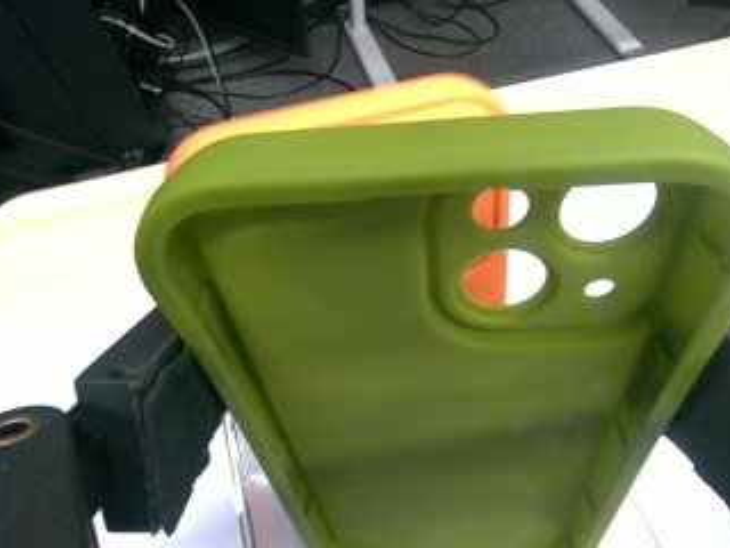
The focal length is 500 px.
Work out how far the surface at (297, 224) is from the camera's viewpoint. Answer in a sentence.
The distance between the lens and the surface at (297, 224) is 7 cm.

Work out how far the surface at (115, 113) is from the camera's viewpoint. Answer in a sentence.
The distance between the lens and the surface at (115, 113) is 112 cm.

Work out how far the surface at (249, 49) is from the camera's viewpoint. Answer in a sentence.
The distance between the lens and the surface at (249, 49) is 149 cm.

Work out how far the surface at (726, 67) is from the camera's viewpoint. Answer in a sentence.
The distance between the lens and the surface at (726, 67) is 36 cm.

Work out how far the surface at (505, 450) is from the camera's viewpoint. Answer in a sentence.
The distance between the lens and the surface at (505, 450) is 9 cm.

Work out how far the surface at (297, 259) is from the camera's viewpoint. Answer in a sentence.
The distance between the lens and the surface at (297, 259) is 7 cm.

